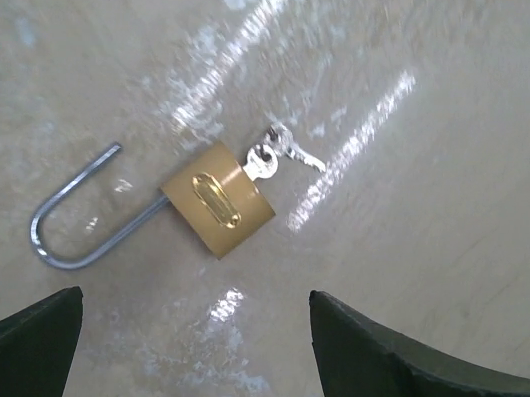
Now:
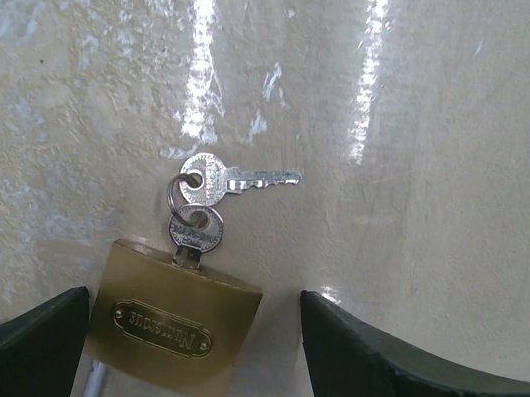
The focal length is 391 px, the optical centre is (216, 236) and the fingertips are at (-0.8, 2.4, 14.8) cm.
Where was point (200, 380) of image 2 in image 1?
[218, 240]
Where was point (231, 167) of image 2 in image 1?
[295, 142]
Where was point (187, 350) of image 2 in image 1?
[222, 218]
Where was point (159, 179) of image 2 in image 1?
[256, 124]
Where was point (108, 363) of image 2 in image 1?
[172, 200]
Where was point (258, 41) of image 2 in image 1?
[344, 88]
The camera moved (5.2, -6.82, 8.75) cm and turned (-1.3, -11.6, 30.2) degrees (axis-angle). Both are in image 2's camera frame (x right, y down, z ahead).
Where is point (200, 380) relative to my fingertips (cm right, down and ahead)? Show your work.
In image 1: (218, 240)
Lens distortion: small
With the camera's turn undone = (218, 240) rotated by (1.3, 11.6, -30.2) degrees = (294, 209)
Parallax in y = 209 − 380 = -171 px
Pixels from centre = 209 − 236 = -27 px
Depth = (focal length × move down − pixels from centre × move ahead) / parallax = (391 × (-6.82) − (-27) × 8.75) / (-171) = (-2666.62 − (-236.25)) / (-171) = -2430.37 / (-171) = 14.2 cm
Right of the camera = (x − centre x) × depth / focal length = (200 − 216) × 14.2 / 391 = -0.6 cm
Down from the camera = (y − centre y) × depth / focal length = (380 − 236) × 14.2 / 391 = 5.2 cm
From the fingertips = (right, down, depth) − fingertips = (-0.6, 5.2, 14.2) − (-0.8, 2.4, 14.8) = (0.2, 2.8, -0.6) cm
Between the fingers? maybe
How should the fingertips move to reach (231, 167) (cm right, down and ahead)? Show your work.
In image 1: (295, 142)
Lens distortion: small
With the camera's turn undone = (295, 142) rotated by (1.3, 11.6, -30.2) degrees = (313, 78)
Parallax in y = 78 − 167 = -89 px
Pixels from centre = 78 − 236 = -158 px
Depth = (focal length × move down − pixels from centre × move ahead) / parallax = (391 × (-6.82) − (-158) × 8.75) / (-89) = (-2666.62 − (-1382.5)) / (-89) = -1284.12 / (-89) = 14.4 cm
Right of the camera = (x − centre x) × depth / focal length = (231 − 216) × 14.4 / 391 = 0.6 cm
Down from the camera = (y − centre y) × depth / focal length = (167 − 236) × 14.4 / 391 = -2.5 cm
From the fingertips = (right, down, depth) − fingertips = (0.6, -2.5, 14.4) − (-0.8, 2.4, 14.8) = (1.4, -4.9, -0.4) cm
Between the fingers? no
